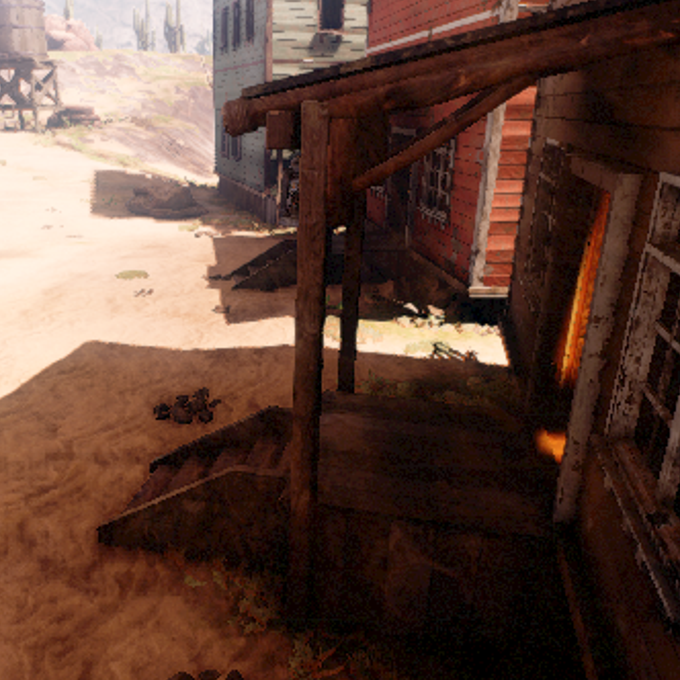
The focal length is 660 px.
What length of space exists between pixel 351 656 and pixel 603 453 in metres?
2.28

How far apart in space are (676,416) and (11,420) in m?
7.11

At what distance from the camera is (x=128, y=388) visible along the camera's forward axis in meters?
8.65

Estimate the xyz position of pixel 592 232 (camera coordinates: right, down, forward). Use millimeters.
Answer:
(1980, -858, 5540)

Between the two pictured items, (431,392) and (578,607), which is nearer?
(578,607)

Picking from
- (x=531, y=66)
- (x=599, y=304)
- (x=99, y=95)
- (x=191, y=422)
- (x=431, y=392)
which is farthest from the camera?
(x=99, y=95)

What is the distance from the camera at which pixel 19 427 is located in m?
7.43

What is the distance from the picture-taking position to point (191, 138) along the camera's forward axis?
40.9 metres

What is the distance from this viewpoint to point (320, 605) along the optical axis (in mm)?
4915

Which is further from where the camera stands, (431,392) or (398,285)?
(398,285)

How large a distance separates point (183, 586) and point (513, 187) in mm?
7797

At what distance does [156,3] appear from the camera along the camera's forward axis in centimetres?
7435

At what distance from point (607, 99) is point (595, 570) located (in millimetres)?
3141

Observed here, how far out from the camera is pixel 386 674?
4436 millimetres

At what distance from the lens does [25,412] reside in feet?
25.5

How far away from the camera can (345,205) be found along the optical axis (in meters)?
3.79

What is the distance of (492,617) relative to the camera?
4723 mm

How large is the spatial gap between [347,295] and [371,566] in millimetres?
2560

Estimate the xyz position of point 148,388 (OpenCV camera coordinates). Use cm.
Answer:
(-266, 67, 874)

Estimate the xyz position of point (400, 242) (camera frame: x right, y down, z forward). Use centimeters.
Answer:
(119, -205, 1411)

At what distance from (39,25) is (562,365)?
34966mm

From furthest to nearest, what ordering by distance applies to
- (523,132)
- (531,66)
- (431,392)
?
(523,132), (431,392), (531,66)

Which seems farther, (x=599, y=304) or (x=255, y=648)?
(x=255, y=648)
